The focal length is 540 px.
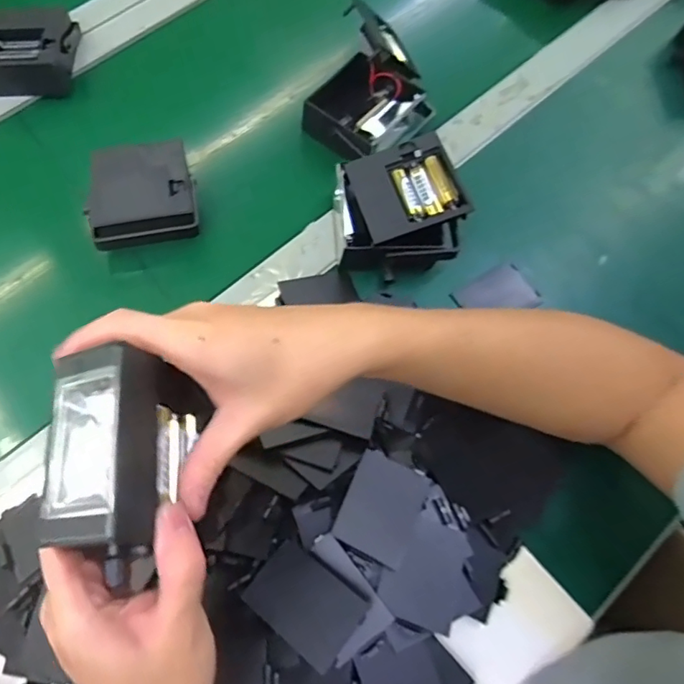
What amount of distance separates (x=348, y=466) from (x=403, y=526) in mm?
49

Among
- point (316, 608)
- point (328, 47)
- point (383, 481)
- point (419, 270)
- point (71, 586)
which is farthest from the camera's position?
point (328, 47)

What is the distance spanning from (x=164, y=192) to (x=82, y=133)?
289mm

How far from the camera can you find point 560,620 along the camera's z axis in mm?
397

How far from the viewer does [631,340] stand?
14.41 inches

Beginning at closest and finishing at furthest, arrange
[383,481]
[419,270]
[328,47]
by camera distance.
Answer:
[383,481]
[419,270]
[328,47]

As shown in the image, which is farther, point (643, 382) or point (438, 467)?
point (438, 467)

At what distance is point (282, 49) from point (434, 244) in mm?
342

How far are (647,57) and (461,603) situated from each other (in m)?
0.563

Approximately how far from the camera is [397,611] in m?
0.356

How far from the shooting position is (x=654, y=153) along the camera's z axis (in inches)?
22.79

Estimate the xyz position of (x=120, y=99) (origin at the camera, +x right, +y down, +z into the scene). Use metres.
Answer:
(-0.278, -0.306, 0.614)

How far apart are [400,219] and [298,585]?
272 millimetres

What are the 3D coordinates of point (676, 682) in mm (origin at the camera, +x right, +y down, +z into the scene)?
(145, 151, 288)

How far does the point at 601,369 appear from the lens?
0.349 meters

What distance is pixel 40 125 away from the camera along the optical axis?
58.5cm

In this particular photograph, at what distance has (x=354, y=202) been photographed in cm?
44.1

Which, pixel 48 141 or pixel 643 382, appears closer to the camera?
pixel 643 382

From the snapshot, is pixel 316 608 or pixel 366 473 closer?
pixel 316 608

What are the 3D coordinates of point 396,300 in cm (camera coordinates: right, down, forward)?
(4.0, -3.6, 45.6)

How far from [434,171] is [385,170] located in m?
0.039

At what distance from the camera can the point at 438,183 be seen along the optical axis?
443 mm

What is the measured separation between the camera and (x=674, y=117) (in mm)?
575
